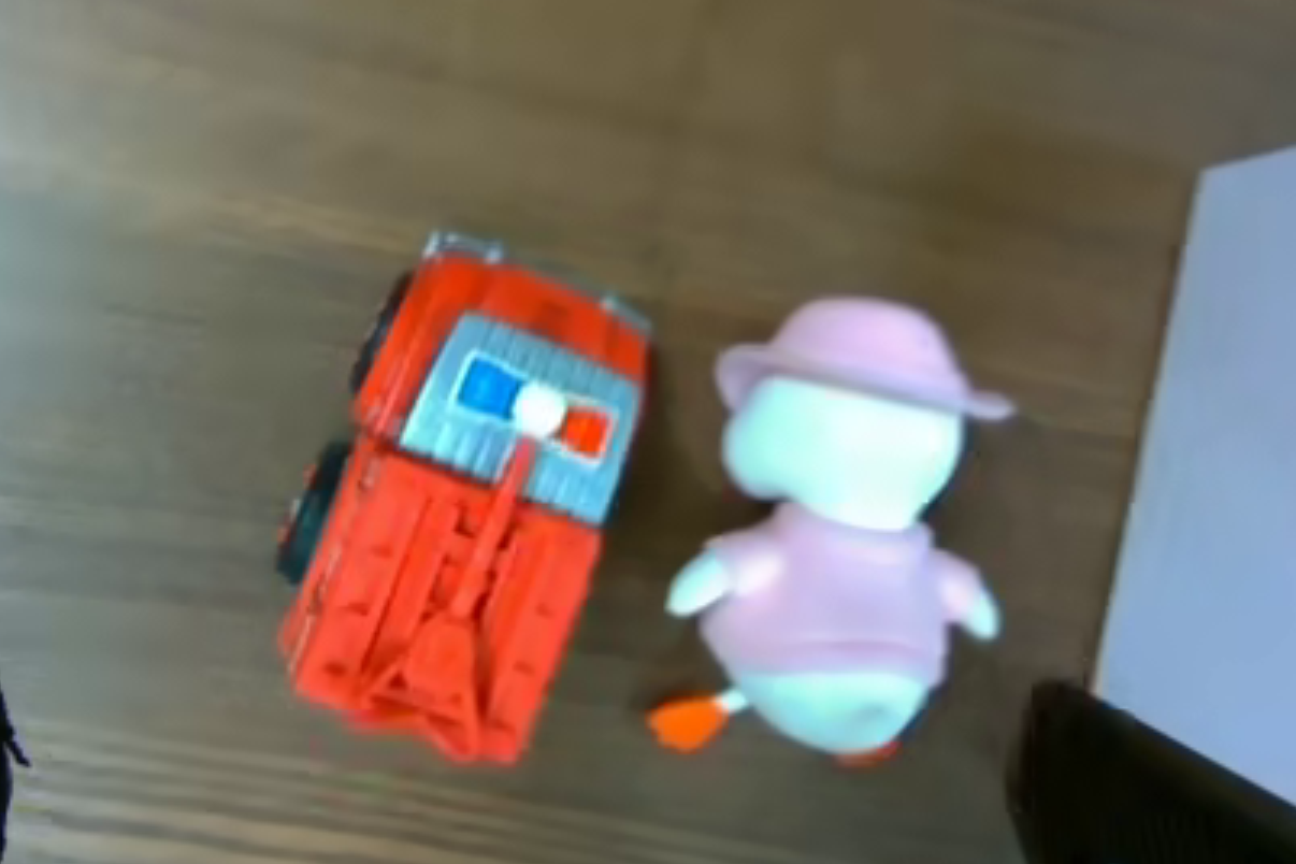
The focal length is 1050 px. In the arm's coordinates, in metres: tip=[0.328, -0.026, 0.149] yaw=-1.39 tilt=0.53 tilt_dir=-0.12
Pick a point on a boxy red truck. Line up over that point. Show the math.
Boxy red truck: pixel (469, 546)
Where the gripper would land: (420, 577)
Offset right in the picture ~ 0.008 m
Offset up in the picture ~ 0.006 m
Picture right, in the arm's axes = (cos(yaw), sin(yaw)) = (cos(-1.39), sin(-1.39)) = (0.180, -0.984)
Picture up, in the arm's axes = (-sin(yaw), cos(yaw)) = (0.984, 0.180)
Move = offset right * picture right + offset up * picture up = 0.008 * (0.180, -0.984) + 0.006 * (0.984, 0.180) = (0.007, -0.007) m
Goal = tip + move = (0.328, -0.026) + (0.007, -0.007) = (0.335, -0.033) m
Length of the move = sqrt(0.007**2 + (-0.007)**2) = 0.010 m
Lined up to begin with (within 0.02 m)? 0.010 < 0.02, so yes
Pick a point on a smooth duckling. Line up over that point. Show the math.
Smooth duckling: pixel (830, 556)
Where the gripper would land: (420, 577)
Offset right in the picture ~ 0.092 m
Offset up in the picture ~ -0.001 m
Picture right, in the arm's axes = (cos(yaw), sin(yaw)) = (cos(-1.39), sin(-1.39)) = (0.180, -0.984)
Picture up, in the arm's axes = (-sin(yaw), cos(yaw)) = (0.984, 0.180)
Move = offset right * picture right + offset up * picture up = 0.092 * (0.180, -0.984) + (-0.001) * (0.984, 0.180) = (0.016, -0.091) m
Goal = tip + move = (0.328, -0.026) + (0.016, -0.091) = (0.344, -0.117) m
Length of the move = sqrt(0.016**2 + (-0.091)**2) = 0.092 m
Lined up to begin with (within 0.02 m)? 0.092 >= 0.02, so no
